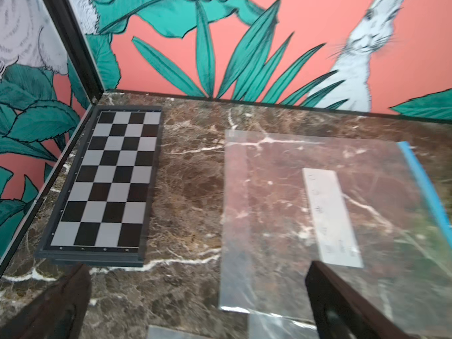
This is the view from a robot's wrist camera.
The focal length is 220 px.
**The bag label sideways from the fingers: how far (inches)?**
Right: 7.9 inches.

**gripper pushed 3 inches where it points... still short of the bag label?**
Yes.

